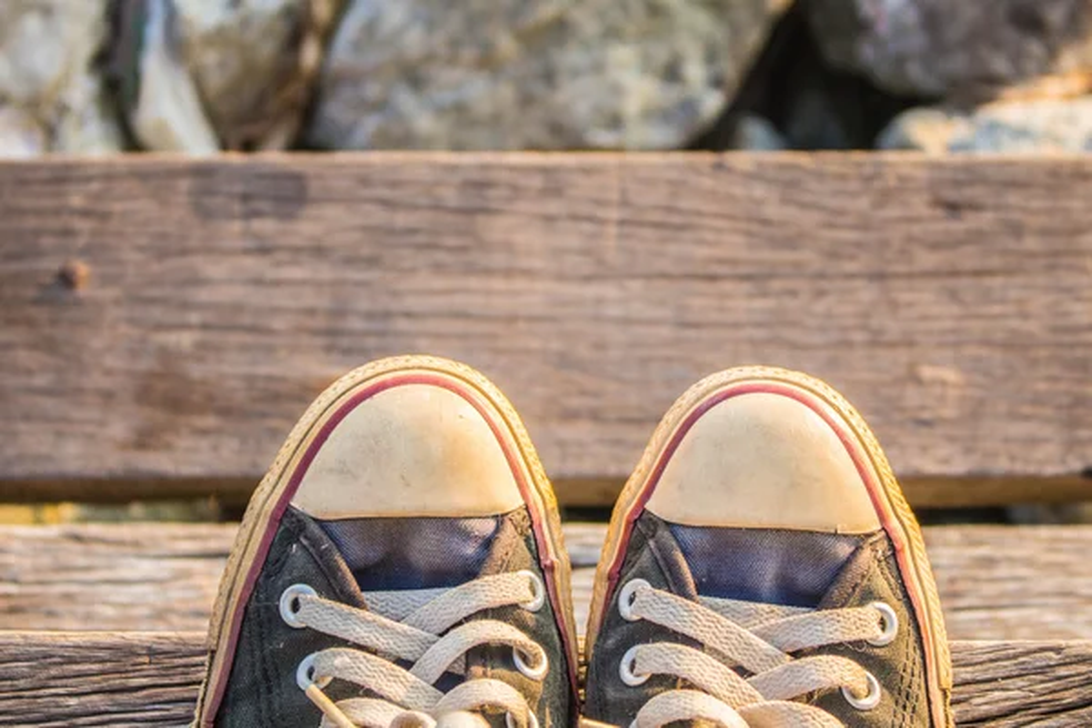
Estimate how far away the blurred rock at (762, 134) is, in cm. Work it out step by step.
Edge pixels: (730, 142), (787, 144)
Physical span ≈ 14.6 cm
Span in pixels = √((787 − 730)² + (144 − 142)²) = 57 px
Focal length ≈ 970 px
Depth = focal length × physical span / span in pixels = 970 × 14.6 / 57 = 248.5 cm
